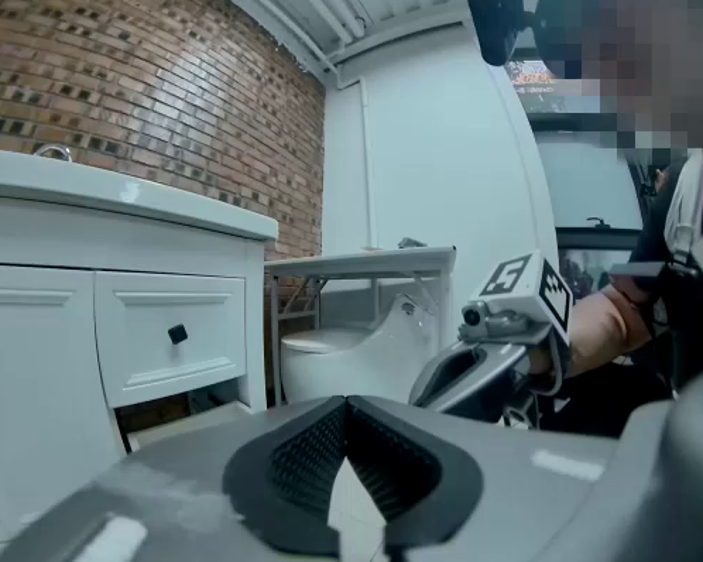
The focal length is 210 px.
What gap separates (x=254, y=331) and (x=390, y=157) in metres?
1.22

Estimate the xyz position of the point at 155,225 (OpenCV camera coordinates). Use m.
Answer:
(-0.332, -0.098, 0.276)

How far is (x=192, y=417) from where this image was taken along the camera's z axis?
1.075 feet

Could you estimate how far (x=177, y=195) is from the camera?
279 mm

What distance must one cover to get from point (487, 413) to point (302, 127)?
1678mm

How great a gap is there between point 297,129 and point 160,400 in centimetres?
164.4

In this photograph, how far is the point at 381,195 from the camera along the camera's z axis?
119.7cm

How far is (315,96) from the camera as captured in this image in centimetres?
137.8

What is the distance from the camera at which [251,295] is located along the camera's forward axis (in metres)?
0.45

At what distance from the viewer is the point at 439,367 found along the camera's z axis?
0.589ft

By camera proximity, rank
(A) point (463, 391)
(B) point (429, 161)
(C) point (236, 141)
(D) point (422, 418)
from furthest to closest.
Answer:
1. (B) point (429, 161)
2. (C) point (236, 141)
3. (A) point (463, 391)
4. (D) point (422, 418)

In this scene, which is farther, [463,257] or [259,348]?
[463,257]

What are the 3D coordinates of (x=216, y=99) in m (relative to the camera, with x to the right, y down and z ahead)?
(-0.631, -0.888, 0.729)

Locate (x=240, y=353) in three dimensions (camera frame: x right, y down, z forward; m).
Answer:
(-0.242, 0.161, 0.419)

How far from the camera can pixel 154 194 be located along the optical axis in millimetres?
244

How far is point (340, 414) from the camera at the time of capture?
9.5 centimetres

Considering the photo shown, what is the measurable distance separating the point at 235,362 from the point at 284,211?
37.19 inches

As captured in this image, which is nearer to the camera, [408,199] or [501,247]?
[501,247]

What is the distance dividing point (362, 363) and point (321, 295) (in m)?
0.70

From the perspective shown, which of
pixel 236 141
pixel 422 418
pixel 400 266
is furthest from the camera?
pixel 236 141

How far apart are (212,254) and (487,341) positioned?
0.46 m

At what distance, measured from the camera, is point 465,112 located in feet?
3.22

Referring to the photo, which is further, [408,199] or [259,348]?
[408,199]
